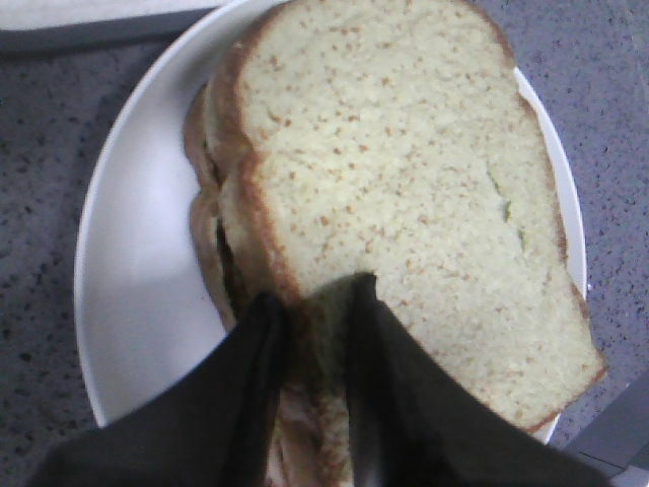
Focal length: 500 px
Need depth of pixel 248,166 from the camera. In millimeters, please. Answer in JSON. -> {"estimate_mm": 113}
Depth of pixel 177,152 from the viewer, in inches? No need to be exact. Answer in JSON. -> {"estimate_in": 6}
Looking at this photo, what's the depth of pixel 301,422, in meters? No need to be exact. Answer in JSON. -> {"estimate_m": 0.12}
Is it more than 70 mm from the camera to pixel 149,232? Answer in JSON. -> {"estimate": true}
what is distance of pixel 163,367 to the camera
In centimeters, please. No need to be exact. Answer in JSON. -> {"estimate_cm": 14}
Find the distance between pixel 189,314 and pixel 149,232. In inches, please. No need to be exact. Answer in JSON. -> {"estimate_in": 1}
